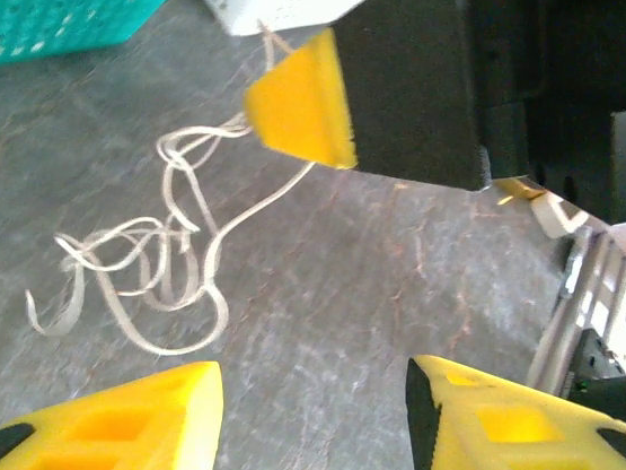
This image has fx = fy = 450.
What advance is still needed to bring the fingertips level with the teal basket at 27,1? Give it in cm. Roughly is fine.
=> About 15 centimeters.
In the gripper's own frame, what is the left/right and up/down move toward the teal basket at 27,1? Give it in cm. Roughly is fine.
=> Left by 13 centimeters, up by 7 centimeters.
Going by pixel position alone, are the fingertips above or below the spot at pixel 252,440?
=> Above.
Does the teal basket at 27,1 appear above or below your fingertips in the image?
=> Above.
